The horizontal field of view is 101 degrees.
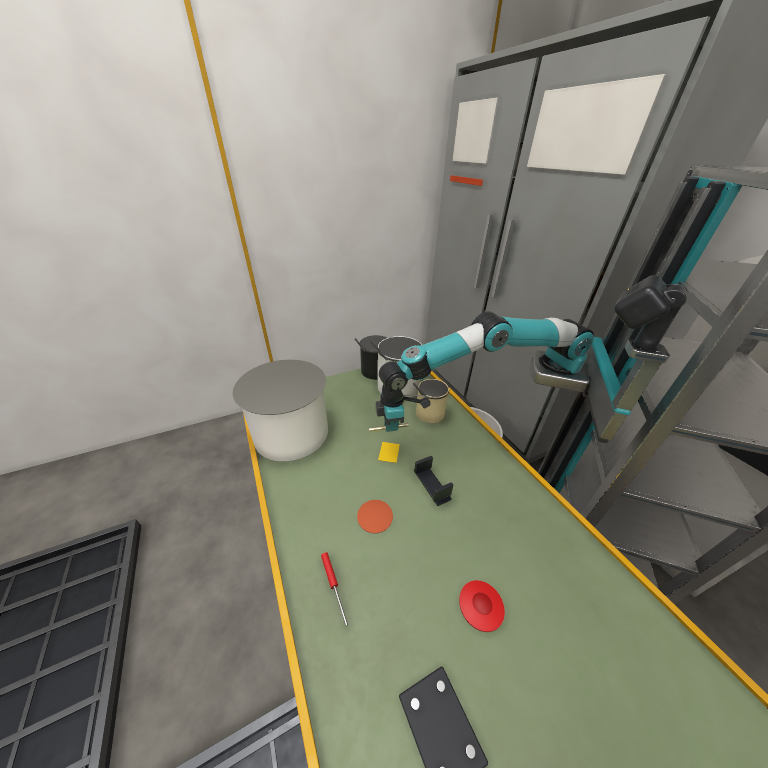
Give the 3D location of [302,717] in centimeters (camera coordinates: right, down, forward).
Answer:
(-14.6, 59.8, 56.8)

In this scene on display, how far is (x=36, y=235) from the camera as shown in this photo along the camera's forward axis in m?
1.483

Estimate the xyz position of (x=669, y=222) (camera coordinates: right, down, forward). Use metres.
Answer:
(0.775, -0.438, 0.860)

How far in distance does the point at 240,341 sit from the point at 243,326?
0.114 metres

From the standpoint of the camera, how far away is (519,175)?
59.70 inches

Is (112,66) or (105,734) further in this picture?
(112,66)

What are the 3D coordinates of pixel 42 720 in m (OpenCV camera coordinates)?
(-1.208, 1.191, 1.122)

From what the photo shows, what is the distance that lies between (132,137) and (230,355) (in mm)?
1198

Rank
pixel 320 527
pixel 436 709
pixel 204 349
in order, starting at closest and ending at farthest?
1. pixel 436 709
2. pixel 320 527
3. pixel 204 349

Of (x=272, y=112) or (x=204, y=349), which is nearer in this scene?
(x=272, y=112)

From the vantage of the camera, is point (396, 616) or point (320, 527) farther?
point (320, 527)

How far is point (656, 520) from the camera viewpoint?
1116 millimetres

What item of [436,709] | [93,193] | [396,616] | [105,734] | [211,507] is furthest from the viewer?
[211,507]

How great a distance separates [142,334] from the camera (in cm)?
189.8

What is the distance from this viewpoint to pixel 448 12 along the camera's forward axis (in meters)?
1.685

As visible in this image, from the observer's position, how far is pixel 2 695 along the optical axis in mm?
1176

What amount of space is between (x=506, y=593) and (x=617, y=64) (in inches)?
66.58

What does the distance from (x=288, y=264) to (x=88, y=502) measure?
72.53 inches

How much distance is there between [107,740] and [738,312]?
7.115 feet

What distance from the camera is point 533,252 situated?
5.091ft

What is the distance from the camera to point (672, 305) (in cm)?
64.9

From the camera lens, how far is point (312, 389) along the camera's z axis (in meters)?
0.987

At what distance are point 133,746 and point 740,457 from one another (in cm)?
245.9
